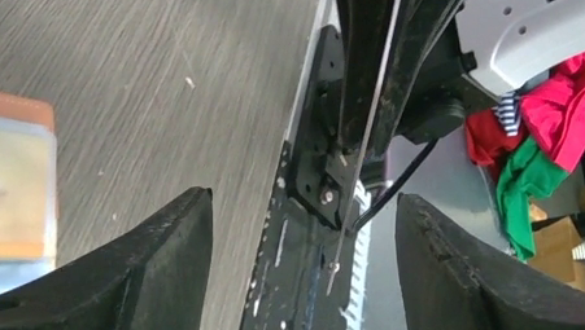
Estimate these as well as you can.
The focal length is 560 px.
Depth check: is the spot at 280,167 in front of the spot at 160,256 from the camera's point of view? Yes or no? No.
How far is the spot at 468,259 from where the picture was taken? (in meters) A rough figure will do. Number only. 0.09
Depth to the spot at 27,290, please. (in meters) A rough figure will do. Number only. 0.08
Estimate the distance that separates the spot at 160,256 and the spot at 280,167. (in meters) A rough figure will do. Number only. 0.33
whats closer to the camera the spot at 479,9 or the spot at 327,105 spot at 479,9
